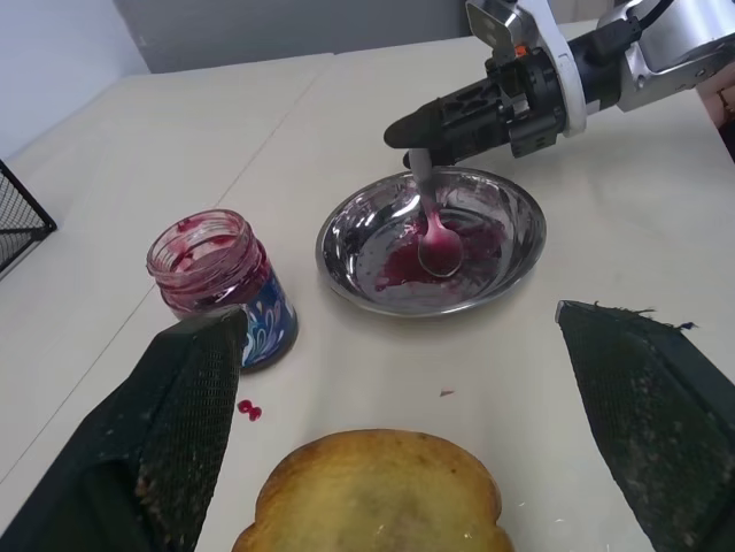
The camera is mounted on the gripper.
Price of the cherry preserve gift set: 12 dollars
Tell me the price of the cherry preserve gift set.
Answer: The cherry preserve gift set costs 12 dollars.
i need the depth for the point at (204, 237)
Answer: Approx. 23.5 cm.
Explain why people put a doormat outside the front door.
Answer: People use a doormat to wipe dirt and water off their shoes before going inside.
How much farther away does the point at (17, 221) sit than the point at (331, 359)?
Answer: Approx. 19.3 cm.
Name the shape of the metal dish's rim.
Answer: Round, like a circle
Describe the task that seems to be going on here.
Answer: A robot seems to be preparing to spread jam on a slice of bread.
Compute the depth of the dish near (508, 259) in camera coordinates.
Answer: Approx. 27.3 cm.
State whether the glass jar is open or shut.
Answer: The glass jar is open, with no lid on it.
